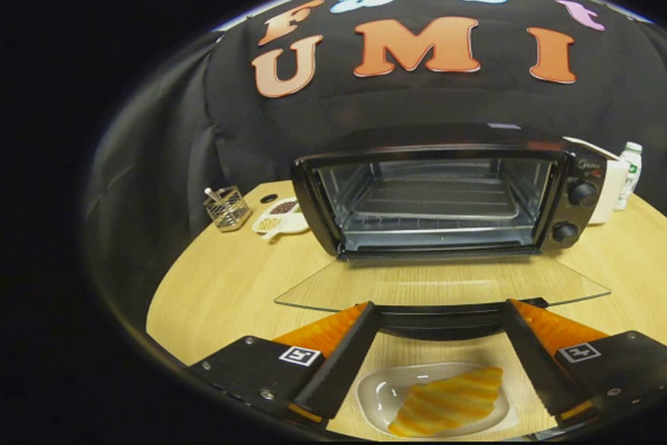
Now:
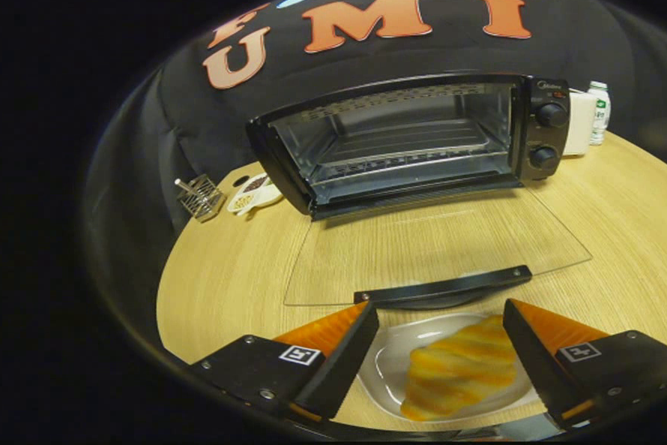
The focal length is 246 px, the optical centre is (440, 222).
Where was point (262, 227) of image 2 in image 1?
[285, 255]
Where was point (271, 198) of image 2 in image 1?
[299, 228]
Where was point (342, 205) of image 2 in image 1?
[369, 254]
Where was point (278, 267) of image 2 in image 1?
[297, 296]
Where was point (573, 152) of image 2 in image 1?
[595, 221]
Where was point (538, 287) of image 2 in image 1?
hidden
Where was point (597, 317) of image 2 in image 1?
hidden
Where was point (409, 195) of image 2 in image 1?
[434, 253]
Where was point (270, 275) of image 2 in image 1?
[288, 301]
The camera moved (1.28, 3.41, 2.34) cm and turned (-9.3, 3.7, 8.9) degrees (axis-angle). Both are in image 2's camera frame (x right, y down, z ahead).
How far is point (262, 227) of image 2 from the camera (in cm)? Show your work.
Same point in image 1: (285, 255)
Lens distortion: too large to triangulate
Depth ≈ 34.3 cm
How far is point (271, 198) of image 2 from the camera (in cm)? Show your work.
Same point in image 1: (299, 228)
Lens distortion: too large to triangulate
Depth ≈ 40.2 cm
